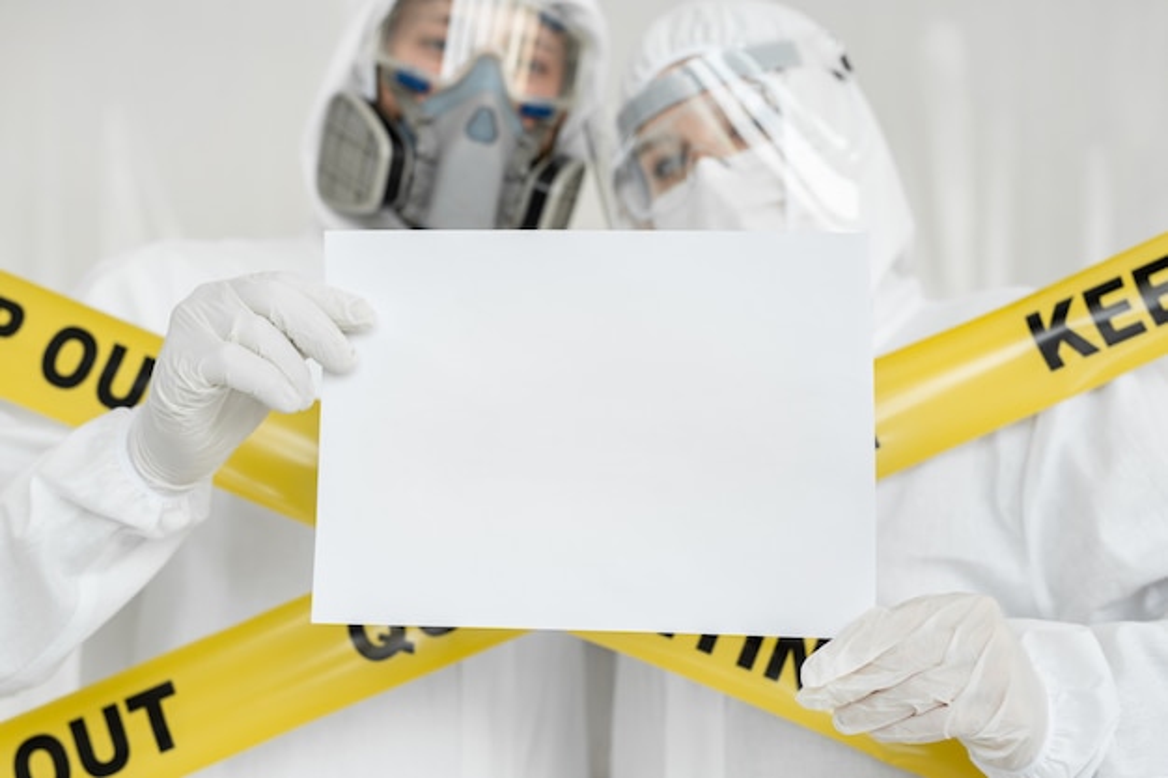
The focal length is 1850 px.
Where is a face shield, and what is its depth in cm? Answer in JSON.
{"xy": [743, 144], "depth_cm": 120.2}
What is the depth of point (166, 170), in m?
1.608
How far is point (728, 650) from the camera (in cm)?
106.5
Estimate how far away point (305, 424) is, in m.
1.095
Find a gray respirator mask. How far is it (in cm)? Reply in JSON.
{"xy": [446, 157], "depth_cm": 128.5}
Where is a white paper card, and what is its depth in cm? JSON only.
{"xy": [603, 433], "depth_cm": 97.3}
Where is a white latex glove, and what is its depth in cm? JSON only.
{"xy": [933, 680], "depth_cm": 93.3}
